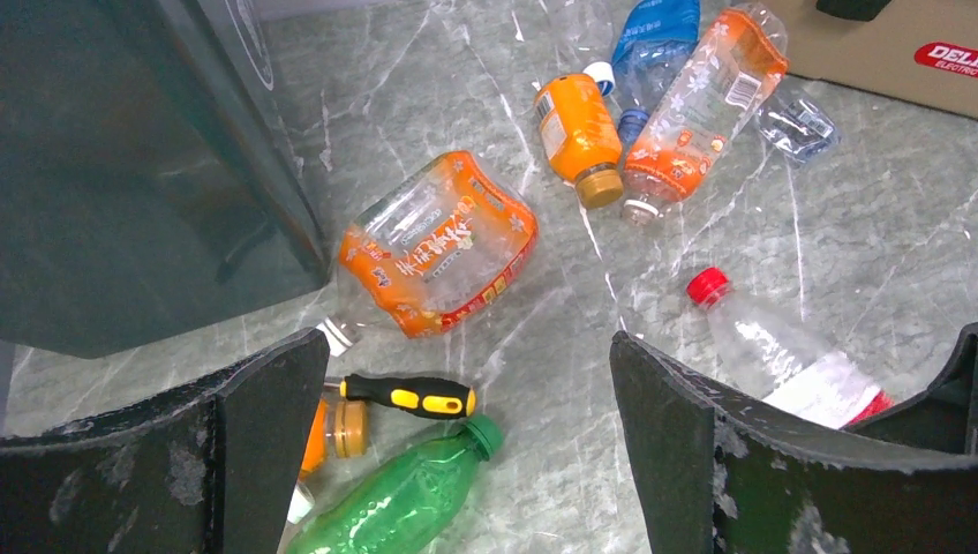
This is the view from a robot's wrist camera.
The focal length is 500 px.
Should I advise someone starting from the red cap at <711, 279> to search to the left in the image for the green bottle at <396, 513>?

Yes.

Reading this image like a line of English text, which would you reach first, the green bottle at <396, 513> or the red cap at <711, 279>?

The green bottle.

